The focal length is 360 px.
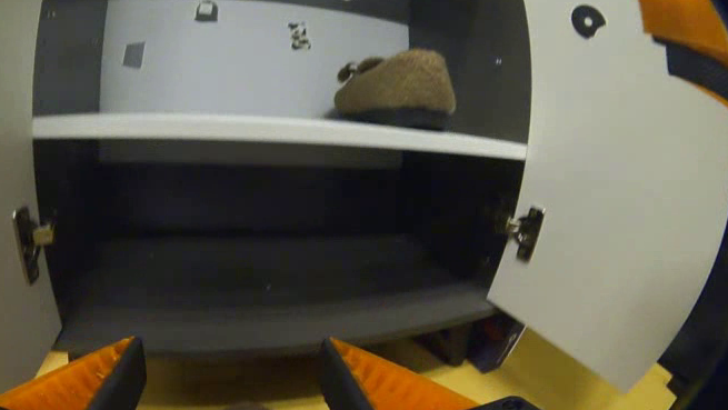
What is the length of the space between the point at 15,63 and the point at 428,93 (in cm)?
32.1

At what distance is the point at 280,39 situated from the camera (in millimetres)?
464

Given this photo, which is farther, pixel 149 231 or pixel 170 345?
pixel 149 231

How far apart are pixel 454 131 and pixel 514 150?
15.7 centimetres

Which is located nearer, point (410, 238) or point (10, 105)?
point (10, 105)

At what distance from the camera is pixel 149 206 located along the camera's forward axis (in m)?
0.42

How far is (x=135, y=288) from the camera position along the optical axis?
290 mm

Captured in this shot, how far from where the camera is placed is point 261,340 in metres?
0.27

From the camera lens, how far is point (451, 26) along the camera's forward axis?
45.4 cm

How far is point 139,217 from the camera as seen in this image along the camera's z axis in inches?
16.40

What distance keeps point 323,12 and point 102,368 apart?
0.56 meters

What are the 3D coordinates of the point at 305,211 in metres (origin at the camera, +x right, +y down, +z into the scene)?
(-0.088, 0.011, 0.530)

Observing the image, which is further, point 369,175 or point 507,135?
point 369,175

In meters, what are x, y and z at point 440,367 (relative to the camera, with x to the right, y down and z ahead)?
(0.123, 0.241, 0.434)

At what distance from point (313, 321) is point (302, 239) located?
210 millimetres

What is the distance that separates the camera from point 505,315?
0.40 meters

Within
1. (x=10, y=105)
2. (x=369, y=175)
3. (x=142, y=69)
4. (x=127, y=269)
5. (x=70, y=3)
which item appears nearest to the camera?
(x=10, y=105)

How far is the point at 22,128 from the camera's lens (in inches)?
5.48

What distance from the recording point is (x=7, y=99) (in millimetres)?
116

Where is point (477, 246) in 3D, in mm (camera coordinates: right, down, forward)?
(146, 56, 430)

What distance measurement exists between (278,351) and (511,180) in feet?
1.02

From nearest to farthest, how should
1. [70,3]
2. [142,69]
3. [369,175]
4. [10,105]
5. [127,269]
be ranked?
[10,105], [70,3], [127,269], [142,69], [369,175]

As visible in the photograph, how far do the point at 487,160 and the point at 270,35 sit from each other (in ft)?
1.17
